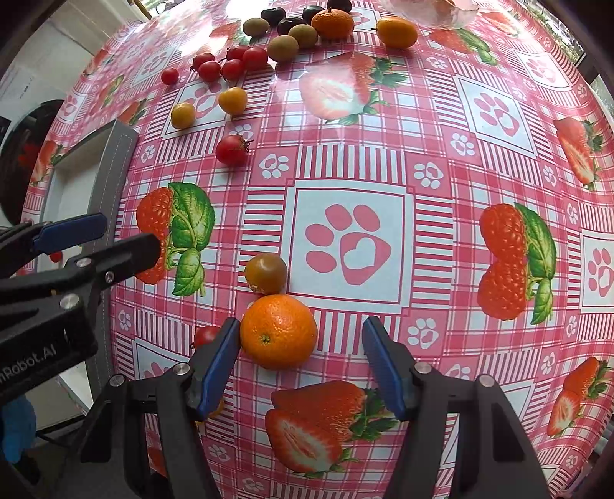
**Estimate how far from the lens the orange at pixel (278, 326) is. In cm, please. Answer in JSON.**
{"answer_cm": 10.2}

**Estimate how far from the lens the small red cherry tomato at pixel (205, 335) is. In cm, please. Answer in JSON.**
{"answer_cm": 12.3}

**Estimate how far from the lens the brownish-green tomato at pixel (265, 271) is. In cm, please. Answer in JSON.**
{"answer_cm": 11.7}

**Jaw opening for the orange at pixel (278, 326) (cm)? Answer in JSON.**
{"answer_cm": 3.7}

